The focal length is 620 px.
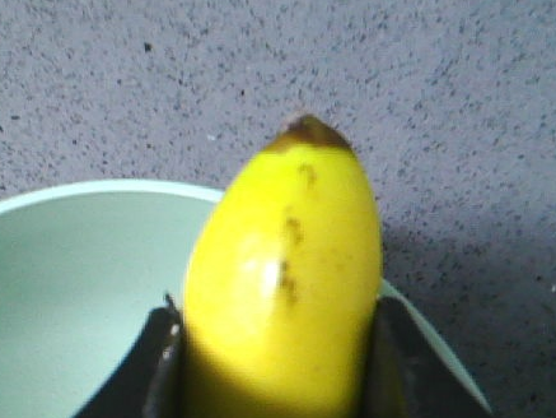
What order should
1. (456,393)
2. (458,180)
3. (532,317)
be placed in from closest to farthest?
(456,393), (532,317), (458,180)

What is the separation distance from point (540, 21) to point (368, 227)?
226 mm

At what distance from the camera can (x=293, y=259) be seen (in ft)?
0.297

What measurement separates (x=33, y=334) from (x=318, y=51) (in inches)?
6.72

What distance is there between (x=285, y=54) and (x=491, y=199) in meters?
0.111

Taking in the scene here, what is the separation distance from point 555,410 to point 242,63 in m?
0.187

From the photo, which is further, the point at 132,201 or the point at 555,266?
the point at 555,266

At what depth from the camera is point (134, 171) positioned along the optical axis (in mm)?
271

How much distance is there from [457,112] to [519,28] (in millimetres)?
51

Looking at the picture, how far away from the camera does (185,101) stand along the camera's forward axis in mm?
282

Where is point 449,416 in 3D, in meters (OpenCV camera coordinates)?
(0.021, 0.025, 0.078)

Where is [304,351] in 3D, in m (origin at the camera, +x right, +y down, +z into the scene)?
(0.004, 0.020, 0.091)

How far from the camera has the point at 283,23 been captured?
0.958 ft

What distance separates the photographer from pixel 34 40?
30.1 centimetres

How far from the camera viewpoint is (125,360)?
0.302ft

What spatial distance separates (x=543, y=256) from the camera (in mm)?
246

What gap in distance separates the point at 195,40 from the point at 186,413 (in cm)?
22.5

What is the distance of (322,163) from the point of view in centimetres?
9.6

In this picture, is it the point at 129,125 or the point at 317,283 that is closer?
the point at 317,283

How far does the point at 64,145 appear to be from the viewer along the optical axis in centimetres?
27.9

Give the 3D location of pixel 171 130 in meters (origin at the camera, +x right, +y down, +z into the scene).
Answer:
(-0.048, -0.035, 0.277)

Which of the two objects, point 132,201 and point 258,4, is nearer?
point 132,201

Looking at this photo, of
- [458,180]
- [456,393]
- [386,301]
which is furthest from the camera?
[458,180]
